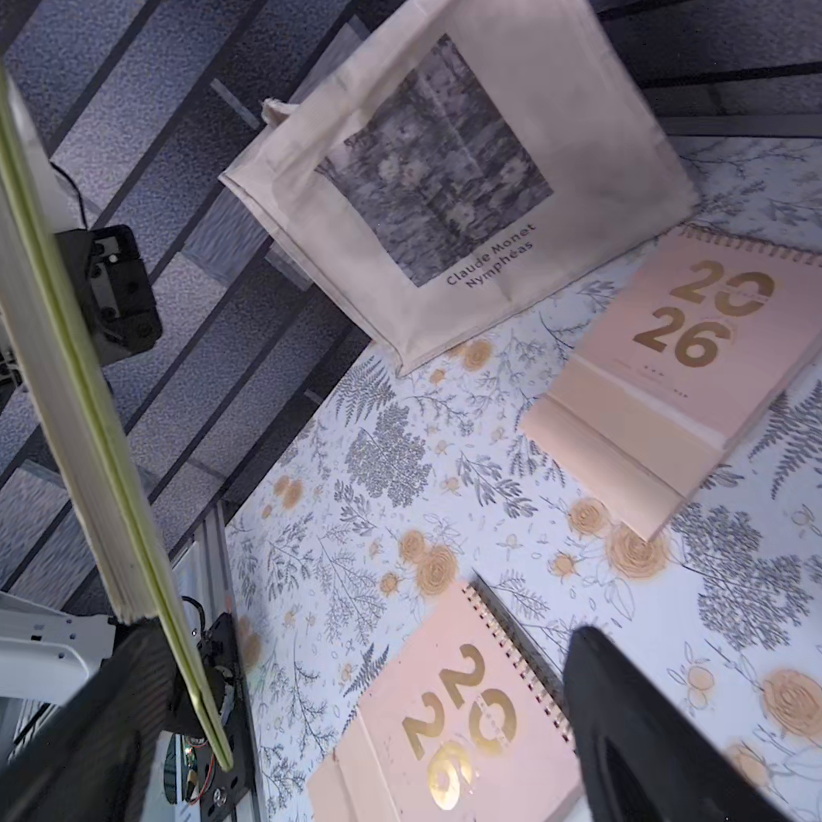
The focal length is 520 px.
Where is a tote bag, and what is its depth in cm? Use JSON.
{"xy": [461, 158], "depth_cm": 48.4}
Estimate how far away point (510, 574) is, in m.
0.412
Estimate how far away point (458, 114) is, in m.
0.464
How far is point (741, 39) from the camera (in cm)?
44.7
